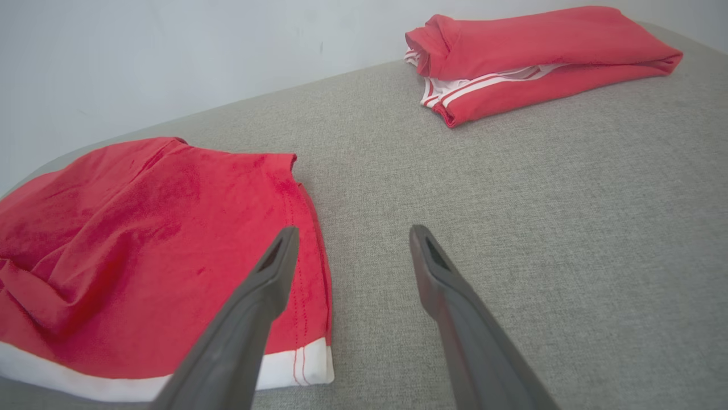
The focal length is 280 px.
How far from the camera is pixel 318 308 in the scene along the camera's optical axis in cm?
14.3

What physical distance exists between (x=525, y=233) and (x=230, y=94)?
56.7 centimetres

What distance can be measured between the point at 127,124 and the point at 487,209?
739 mm

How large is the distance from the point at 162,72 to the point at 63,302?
1.634ft

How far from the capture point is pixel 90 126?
58.8 centimetres

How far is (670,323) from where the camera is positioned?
0.11 m

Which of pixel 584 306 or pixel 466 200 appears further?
pixel 466 200

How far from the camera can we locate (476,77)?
22.1 centimetres

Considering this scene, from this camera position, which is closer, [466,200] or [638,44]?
[466,200]

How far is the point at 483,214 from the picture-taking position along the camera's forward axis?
0.16 metres

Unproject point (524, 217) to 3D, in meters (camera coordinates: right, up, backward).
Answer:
(0.089, -0.008, -0.153)

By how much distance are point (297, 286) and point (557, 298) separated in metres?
0.13

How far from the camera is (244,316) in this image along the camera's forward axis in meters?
0.07

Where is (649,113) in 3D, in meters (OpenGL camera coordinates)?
(0.197, 0.061, -0.183)

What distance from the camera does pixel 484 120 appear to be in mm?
210

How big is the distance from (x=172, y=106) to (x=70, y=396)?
0.55m

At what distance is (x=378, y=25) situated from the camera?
0.46 meters

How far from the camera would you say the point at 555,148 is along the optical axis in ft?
0.58

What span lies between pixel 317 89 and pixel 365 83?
0.07 m

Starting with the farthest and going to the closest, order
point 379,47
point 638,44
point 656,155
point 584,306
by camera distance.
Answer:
1. point 379,47
2. point 638,44
3. point 656,155
4. point 584,306

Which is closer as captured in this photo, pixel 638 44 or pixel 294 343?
pixel 294 343

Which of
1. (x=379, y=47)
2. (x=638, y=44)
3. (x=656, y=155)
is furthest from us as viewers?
(x=379, y=47)

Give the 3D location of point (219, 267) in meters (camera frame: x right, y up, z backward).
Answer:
(-0.088, -0.040, -0.169)
